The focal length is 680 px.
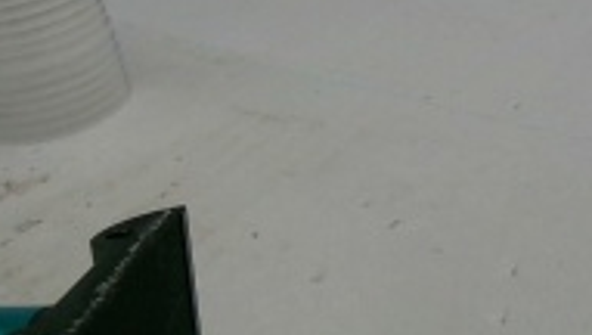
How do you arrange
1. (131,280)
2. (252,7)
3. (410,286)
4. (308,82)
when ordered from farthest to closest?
(252,7), (308,82), (410,286), (131,280)

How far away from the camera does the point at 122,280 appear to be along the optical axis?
0.083m

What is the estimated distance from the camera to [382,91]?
292 mm

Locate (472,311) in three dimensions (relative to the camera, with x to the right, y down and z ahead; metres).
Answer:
(0.047, 0.038, 0.173)

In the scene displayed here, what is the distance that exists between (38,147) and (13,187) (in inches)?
1.18

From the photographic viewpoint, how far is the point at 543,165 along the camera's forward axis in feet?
0.737

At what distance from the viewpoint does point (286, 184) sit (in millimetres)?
241

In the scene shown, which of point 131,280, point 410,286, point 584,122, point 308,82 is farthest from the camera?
point 308,82

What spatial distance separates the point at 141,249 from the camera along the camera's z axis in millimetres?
89

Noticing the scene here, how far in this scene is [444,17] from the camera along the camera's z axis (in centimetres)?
35.8

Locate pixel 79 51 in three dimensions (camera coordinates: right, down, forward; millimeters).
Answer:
(-87, -47, 293)

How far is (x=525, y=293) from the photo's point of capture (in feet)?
0.576

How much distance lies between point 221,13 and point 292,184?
199 millimetres

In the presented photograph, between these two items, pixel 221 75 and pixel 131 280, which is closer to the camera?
pixel 131 280

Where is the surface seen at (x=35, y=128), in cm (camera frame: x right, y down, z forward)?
(-10.6, -1.5, 29.6)

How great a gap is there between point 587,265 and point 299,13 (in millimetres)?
253

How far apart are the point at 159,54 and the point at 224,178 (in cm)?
13.9

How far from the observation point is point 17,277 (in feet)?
0.718

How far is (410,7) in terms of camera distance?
0.375 meters

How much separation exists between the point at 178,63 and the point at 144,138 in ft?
0.251

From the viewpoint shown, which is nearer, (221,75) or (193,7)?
(221,75)

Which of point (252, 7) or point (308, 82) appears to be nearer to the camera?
point (308, 82)

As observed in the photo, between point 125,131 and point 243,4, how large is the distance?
15.5cm
